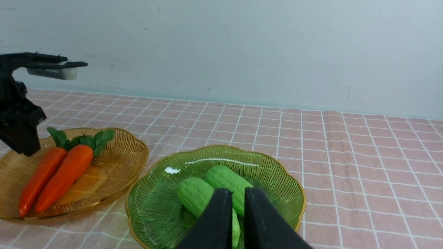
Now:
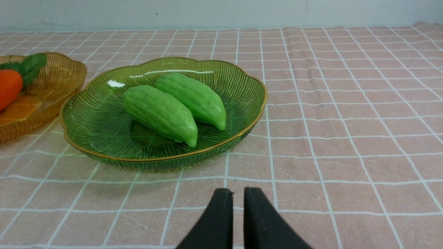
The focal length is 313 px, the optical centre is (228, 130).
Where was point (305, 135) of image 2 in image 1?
[338, 245]
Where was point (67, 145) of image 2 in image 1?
[127, 229]
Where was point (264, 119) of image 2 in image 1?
[301, 220]
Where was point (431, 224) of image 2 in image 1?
out of view
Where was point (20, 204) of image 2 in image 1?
out of view
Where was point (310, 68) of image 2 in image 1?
[348, 164]
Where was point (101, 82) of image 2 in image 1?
[161, 168]
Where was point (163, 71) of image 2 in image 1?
[213, 159]
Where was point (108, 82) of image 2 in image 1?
[167, 168]
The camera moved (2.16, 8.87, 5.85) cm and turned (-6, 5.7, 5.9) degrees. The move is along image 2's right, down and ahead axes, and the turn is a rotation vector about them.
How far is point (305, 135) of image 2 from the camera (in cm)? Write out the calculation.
Same point in image 1: (338, 245)
Lens distortion: small
Without the rotation = (338, 245) rotated by (6, -5.7, -5.9) degrees = (310, 197)
Parallax in y = 197 - 135 = 62 px
Pixels from centre = 197 - 130 = 67 px
Depth = (focal length * move down - pixels from centre * move ahead) / parallax = (313 * 8.87 - 67 * 5.85) / 62 = (2776.31 - 391.95) / 62 = 2384.36 / 62 = 38.5 cm
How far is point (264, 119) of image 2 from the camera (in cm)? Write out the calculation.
Same point in image 1: (301, 220)
Lens distortion: small
Without the rotation = (301, 220) rotated by (6, -5.7, -5.9) degrees = (274, 178)
Parallax in y = 178 - 119 = 59 px
Pixels from centre = 178 - 130 = 48 px
Depth = (focal length * move down - pixels from centre * move ahead) / parallax = (313 * 8.87 - 48 * 5.85) / 59 = (2776.31 - 280.8) / 59 = 2495.51 / 59 = 42.3 cm
